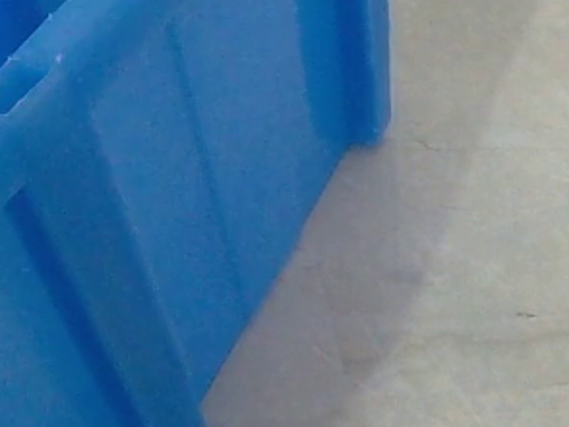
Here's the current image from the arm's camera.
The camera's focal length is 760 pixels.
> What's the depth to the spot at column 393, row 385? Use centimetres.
It's 19.3 centimetres away.
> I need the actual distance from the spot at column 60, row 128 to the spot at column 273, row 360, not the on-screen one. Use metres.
approx 0.111 metres
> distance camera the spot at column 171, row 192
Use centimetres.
It's roughly 15.6 centimetres from the lens.
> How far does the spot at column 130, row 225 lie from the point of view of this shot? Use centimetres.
Roughly 13.4 centimetres.
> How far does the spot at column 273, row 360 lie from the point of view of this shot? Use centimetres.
About 20.5 centimetres from the camera.
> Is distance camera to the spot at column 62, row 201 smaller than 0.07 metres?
no
